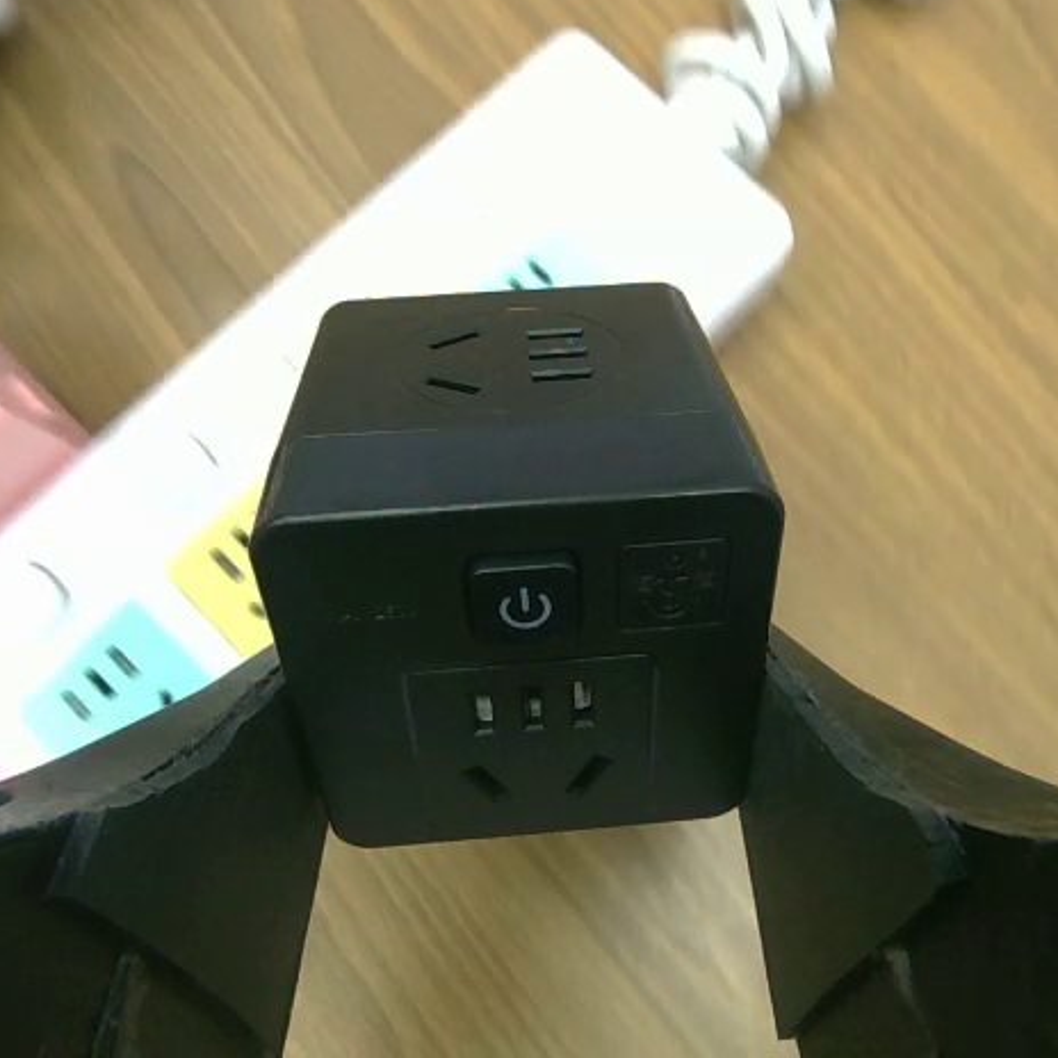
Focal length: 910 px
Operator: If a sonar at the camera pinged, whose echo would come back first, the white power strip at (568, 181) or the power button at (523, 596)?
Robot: the power button
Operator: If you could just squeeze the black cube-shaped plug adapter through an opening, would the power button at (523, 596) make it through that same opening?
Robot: yes
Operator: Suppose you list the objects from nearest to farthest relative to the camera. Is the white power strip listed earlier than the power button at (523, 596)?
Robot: no
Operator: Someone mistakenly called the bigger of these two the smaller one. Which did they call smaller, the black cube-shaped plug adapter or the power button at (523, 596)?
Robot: the black cube-shaped plug adapter
